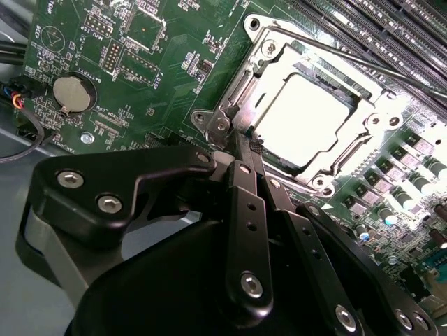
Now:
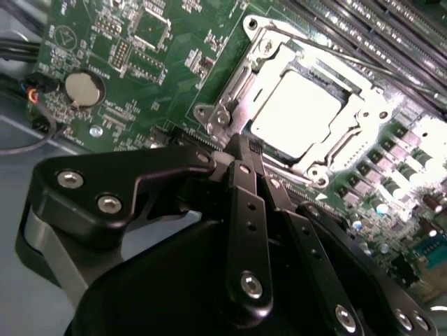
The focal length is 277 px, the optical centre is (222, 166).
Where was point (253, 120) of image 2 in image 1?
[255, 126]
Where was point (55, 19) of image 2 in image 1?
[41, 18]
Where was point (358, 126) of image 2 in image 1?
[367, 133]
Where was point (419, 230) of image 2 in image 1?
[429, 241]
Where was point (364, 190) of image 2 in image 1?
[372, 200]
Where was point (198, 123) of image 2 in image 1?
[196, 130]
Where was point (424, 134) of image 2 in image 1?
[438, 142]
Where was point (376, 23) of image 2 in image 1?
[388, 23]
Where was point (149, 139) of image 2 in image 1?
[143, 147]
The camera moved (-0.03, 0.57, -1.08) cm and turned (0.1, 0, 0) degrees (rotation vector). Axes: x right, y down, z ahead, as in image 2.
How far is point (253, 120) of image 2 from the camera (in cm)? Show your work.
In image 1: (255, 126)
Lens distortion: small
Without the rotation = (255, 126) rotated by (-0.1, 0, 0) degrees = (255, 126)
Disparity in y = 126 − 120 = 6 px, too small to triangulate
Estimated depth ≈ 16.3 cm
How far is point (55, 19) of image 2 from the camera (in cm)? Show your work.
In image 1: (41, 18)
Lens distortion: small
Without the rotation = (41, 18) rotated by (-0.1, 0, 0) degrees = (41, 19)
Disparity in x = 41 − 55 = -14 px
Pixels from centre = 41 − 222 = -181 px
Depth = (focal length × move right − pixels from centre × move ahead) ÷ disparity = (277 × (-0.03) − (-181) × (-1.08)) ÷ (-14) = (-8.31 − 195.48) ÷ (-14) = -203.79 ÷ (-14) = 14.6 cm
